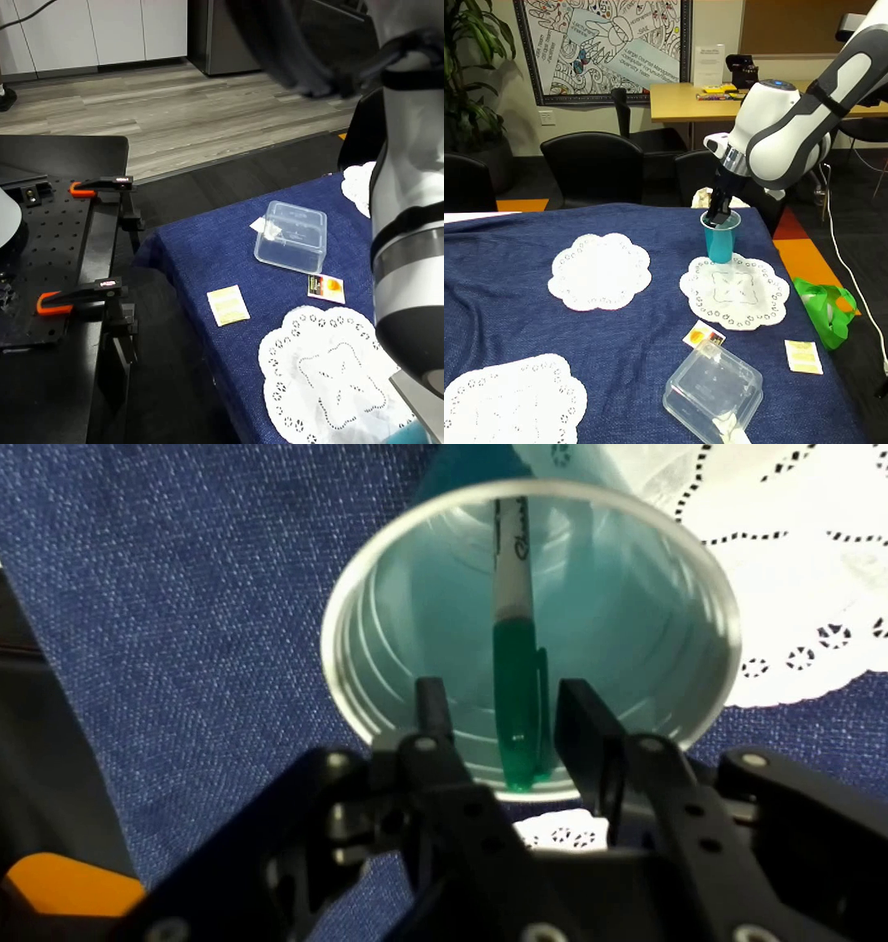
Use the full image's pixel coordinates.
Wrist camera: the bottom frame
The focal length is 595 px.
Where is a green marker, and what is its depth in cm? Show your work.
Position in the image: (516, 700)
Endpoints: (493, 645), (535, 644)
Apparent size = √((535 − 493)² + (645 − 644)²) = 42 px
Actual size ≈ 1.2 cm
Depth = focal length × actual size / apparent size = 595 × 1.2 / 42 = 17.0 cm
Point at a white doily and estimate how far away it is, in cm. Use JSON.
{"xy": [799, 593], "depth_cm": 24.6}
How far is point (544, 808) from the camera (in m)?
0.34
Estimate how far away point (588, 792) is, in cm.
14.6
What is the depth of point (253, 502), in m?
0.26
